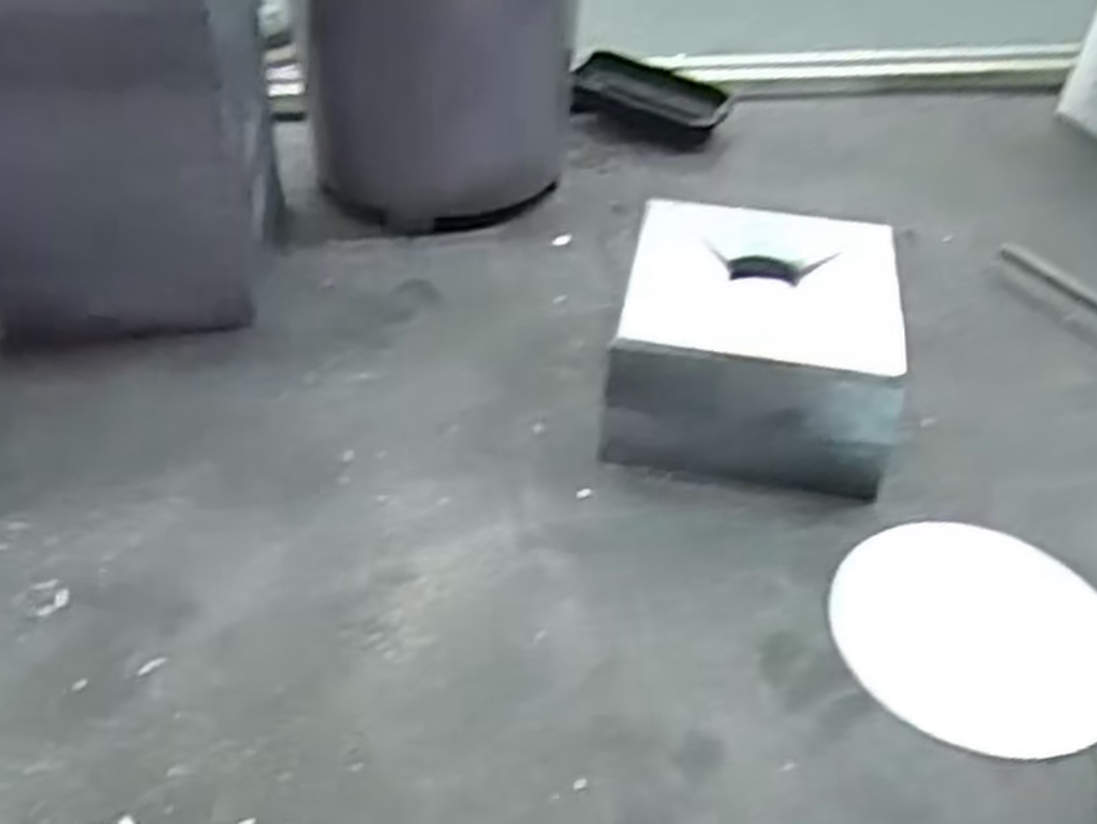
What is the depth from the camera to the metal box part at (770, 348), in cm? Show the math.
Opposite edges: (615, 328), (906, 371)
Actual span parallel to the image plane ≈ 14.3 cm
Apparent span = sqrt((906 - 615)^2 + (371 - 328)^2) = 294 px
Focal length ≈ 1140 px
Distance = focal length * actual span / apparent span = 1140 * 14.3 / 294 = 55.4 cm
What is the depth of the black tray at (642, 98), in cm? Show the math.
Opposite edges: (572, 73), (721, 123)
Actual span parallel to the image plane ≈ 11.1 cm
Apparent span = sqrt((721 - 572)^2 + (123 - 73)^2) = 157 px
Distance = focal length * actual span / apparent span = 1140 * 11.1 / 157 = 80.6 cm
